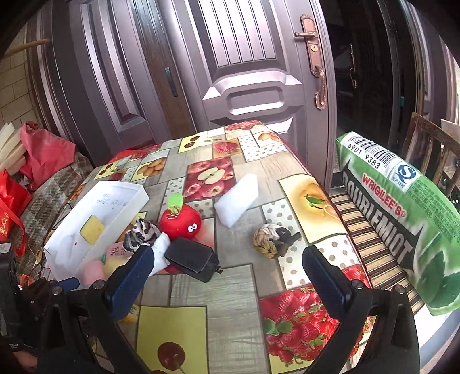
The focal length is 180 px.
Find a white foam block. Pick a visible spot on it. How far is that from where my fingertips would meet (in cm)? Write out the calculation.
Where the fingertips would meet: at (229, 243), depth ≈ 12.9 cm
White foam block: at (230, 206), depth ≈ 28.0 cm
Ahead = object depth - fingertip depth = 28.0 - 12.9 = 15.1 cm
Right of the fingertips ≈ 0.3 cm
Down from the fingertips ≈ -1.8 cm
Distance = sqrt(ahead^2 + right^2 + down^2) = sqrt(15.1^2 + 0.3^2 + (-1.8)^2) = 15.2 cm
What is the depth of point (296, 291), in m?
0.184
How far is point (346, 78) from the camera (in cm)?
135.7
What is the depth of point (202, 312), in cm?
19.0
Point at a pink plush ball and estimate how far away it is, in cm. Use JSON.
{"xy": [93, 270], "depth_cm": 21.2}
